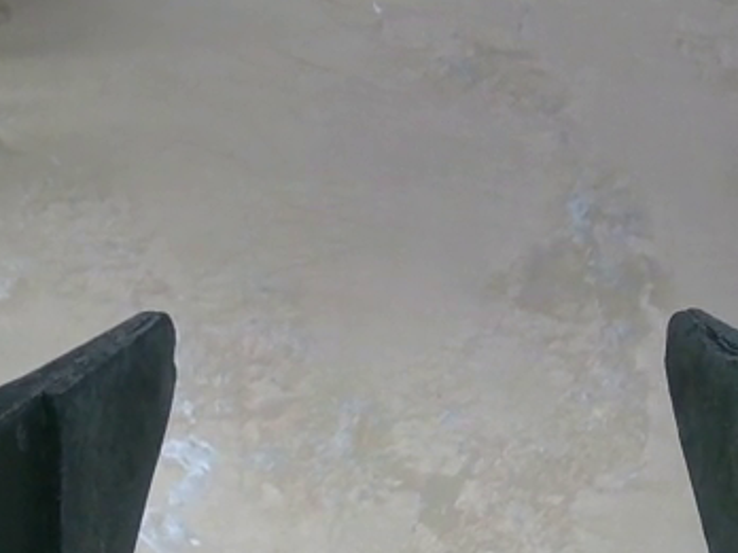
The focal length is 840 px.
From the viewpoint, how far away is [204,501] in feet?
1.43

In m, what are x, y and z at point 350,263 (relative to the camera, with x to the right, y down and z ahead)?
(-0.009, -0.007, 0.465)

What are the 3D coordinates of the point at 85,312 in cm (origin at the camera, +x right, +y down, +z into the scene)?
(-15.1, 1.9, 45.7)

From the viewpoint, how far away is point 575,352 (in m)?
0.45

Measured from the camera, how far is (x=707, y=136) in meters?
0.49

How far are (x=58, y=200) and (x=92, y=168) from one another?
0.083 ft

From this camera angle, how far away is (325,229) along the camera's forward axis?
0.47 metres

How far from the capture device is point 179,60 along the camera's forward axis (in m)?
0.49

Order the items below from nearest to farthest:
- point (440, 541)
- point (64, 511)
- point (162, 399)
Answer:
point (64, 511) < point (162, 399) < point (440, 541)

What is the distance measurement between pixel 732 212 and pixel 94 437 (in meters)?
0.44

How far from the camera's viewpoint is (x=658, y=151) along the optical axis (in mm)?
483

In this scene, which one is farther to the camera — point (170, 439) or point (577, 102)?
point (577, 102)

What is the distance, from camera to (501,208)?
474 millimetres

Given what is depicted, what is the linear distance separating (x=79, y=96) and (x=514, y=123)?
253mm

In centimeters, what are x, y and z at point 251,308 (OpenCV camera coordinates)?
(-6.3, 1.7, 45.8)

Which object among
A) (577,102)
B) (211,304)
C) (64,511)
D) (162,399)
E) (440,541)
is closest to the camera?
(64,511)

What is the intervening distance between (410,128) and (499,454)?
0.19 m

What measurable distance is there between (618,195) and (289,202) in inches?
7.47

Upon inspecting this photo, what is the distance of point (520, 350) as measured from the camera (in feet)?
1.49

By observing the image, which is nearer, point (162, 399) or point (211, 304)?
point (162, 399)

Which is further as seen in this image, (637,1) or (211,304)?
(637,1)

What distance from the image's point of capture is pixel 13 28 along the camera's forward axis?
496 millimetres

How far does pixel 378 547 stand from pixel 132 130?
0.27m
